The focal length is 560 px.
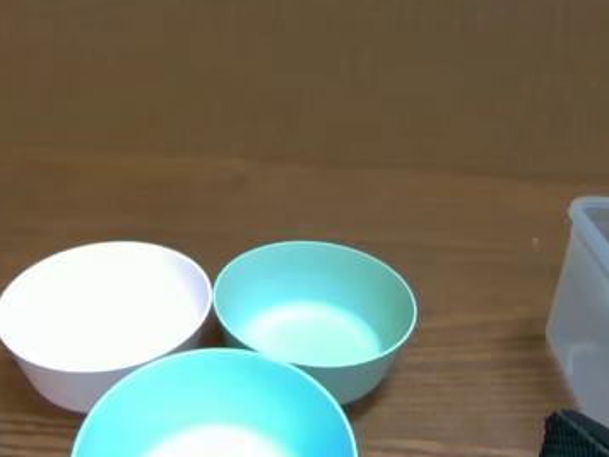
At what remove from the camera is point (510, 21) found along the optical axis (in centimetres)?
54.6

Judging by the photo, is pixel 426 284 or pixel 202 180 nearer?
pixel 426 284

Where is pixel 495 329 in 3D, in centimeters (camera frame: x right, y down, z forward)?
(13.2, 7.0, 39.3)

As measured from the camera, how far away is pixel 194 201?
1.731ft

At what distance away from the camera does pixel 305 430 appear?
0.887ft

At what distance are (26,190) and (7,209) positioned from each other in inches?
1.58

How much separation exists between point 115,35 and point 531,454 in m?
0.515

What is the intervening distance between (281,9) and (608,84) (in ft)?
1.108

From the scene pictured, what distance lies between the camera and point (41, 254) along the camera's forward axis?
431 millimetres

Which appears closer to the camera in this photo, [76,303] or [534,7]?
[76,303]

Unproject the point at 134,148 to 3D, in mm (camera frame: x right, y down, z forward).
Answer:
(-193, -91, 619)

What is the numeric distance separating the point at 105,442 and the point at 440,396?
19.3 cm

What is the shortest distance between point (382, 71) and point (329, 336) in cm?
31.4

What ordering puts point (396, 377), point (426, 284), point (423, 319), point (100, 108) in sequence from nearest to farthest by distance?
1. point (396, 377)
2. point (423, 319)
3. point (426, 284)
4. point (100, 108)

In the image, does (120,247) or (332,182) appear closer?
(120,247)

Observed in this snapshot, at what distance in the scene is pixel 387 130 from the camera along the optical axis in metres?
0.604

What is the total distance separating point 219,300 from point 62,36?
1.252 ft

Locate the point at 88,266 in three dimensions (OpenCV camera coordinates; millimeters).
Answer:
(-140, 24, 350)

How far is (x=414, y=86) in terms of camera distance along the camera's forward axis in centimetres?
57.9

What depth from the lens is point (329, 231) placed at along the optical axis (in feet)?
1.618

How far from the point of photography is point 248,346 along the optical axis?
11.52 inches

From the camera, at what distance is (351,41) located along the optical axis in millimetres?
557

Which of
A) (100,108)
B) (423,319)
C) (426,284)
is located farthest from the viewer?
(100,108)
